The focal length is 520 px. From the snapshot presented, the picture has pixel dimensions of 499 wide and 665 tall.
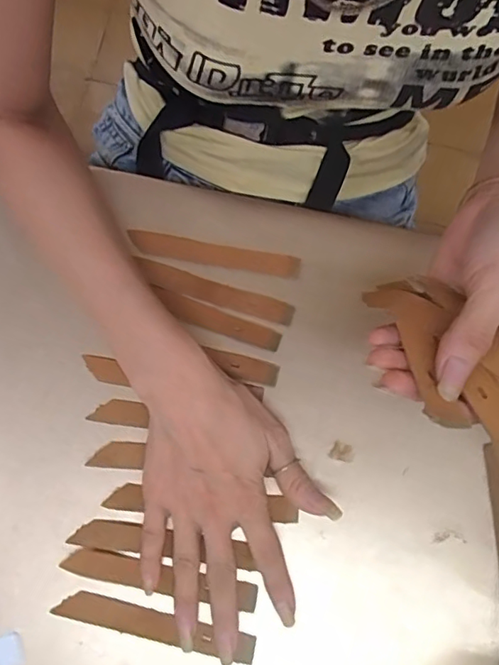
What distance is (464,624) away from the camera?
33.9 cm

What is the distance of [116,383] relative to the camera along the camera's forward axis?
358mm

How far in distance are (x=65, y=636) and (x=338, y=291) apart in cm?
28.9

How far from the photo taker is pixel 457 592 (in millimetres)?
342

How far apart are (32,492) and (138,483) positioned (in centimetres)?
7.2

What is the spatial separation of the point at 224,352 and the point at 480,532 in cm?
20.5

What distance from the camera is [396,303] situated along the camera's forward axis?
0.924 ft

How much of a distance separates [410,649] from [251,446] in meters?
0.160

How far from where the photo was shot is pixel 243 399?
33.5 cm

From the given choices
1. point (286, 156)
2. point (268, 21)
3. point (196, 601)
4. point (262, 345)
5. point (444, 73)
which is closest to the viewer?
point (268, 21)

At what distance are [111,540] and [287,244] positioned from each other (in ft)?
0.779

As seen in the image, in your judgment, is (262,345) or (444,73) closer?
(444,73)

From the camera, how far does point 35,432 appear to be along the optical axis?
1.163 feet

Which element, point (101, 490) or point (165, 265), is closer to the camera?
point (101, 490)

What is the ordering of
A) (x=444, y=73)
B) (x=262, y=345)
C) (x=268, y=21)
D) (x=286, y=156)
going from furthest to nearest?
(x=286, y=156) → (x=262, y=345) → (x=444, y=73) → (x=268, y=21)

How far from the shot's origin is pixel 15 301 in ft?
1.193

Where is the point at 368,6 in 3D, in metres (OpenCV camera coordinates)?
(0.054, -0.149, 0.238)

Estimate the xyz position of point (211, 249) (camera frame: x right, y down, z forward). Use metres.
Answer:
(-0.029, -0.062, 0.391)

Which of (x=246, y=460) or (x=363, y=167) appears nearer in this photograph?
(x=246, y=460)

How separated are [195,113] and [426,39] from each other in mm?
207

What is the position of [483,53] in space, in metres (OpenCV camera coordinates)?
(0.119, -0.142, 0.267)

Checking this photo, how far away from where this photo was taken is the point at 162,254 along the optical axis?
15.14 inches

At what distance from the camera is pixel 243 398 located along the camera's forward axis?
33.6cm
